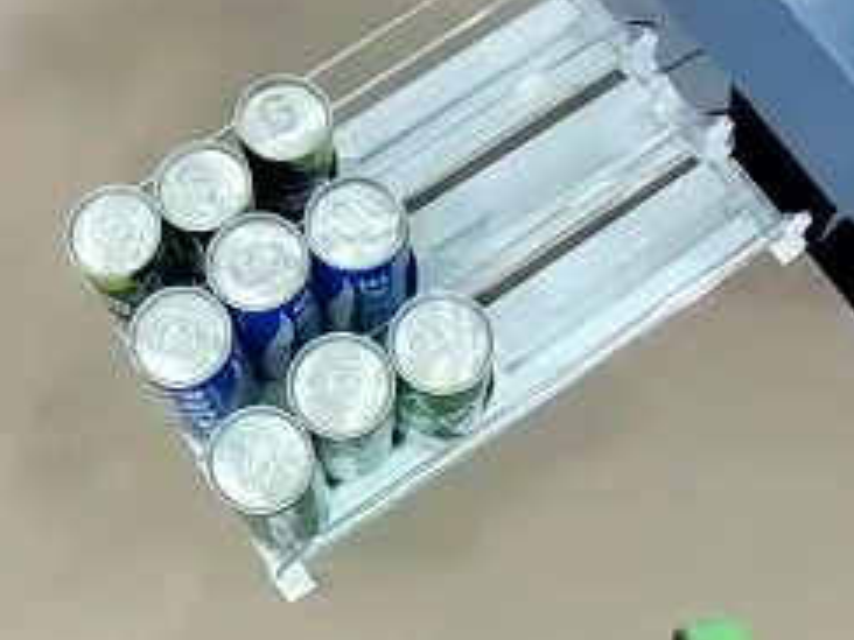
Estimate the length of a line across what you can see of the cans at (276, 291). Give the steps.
Physical size: about 4.3 cm
Edge pixels: (231, 313), (310, 275)
Size in pixels = sqrt((310 - 231)^2 + (313 - 275)^2) = 88 px
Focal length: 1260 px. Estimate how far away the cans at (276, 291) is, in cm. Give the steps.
Depth = focal length * physical size / size in pixels = 1260 * 4.3 / 88 = 61.6 cm
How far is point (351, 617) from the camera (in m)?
0.700
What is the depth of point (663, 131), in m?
0.772
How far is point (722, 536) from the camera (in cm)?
69.1
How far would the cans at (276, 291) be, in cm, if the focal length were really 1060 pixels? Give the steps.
Depth = focal length * physical size / size in pixels = 1060 * 4.3 / 88 = 51.8 cm
